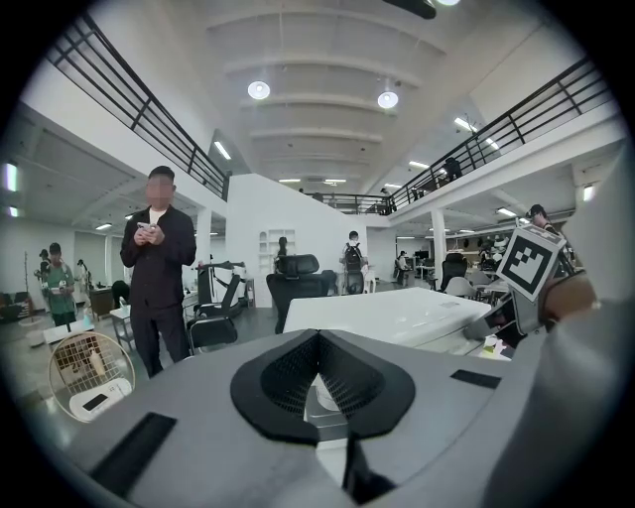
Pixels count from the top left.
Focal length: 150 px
> So how far away from us is point [444, 241] in this picture?
Roughly 3.46 m.
> So how far away from us is point [298, 161] in this picture?
Roughly 6.97 m.
> So how far away from us is point [316, 250] in this picture?
Roughly 4.14 m.
> So how far away from us is point [263, 299] in this picture?
Roughly 3.63 m.
> So how far away from us is point [302, 187] in this picture?
Roughly 8.72 m.
> So how far away from us is point [330, 251] in this picture?
Roughly 4.23 m.
